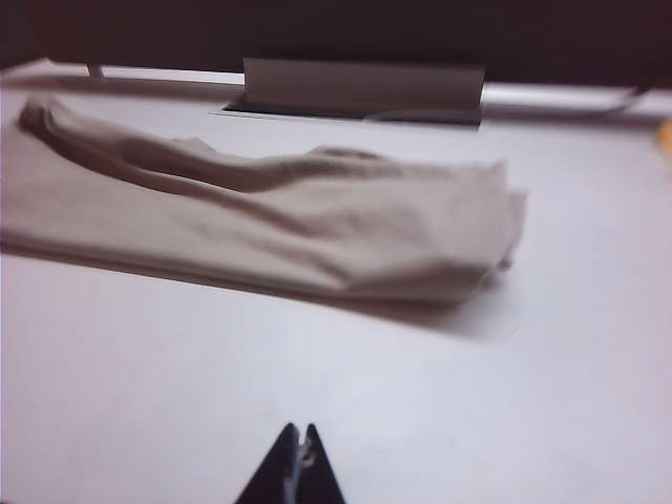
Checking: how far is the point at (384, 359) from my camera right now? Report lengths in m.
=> 0.30 metres
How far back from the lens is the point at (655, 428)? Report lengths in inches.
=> 10 inches
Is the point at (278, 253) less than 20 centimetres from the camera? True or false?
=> false
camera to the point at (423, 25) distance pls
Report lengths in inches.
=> 27 inches
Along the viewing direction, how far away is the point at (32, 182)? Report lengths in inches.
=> 17 inches
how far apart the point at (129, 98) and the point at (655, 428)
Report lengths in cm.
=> 78 centimetres
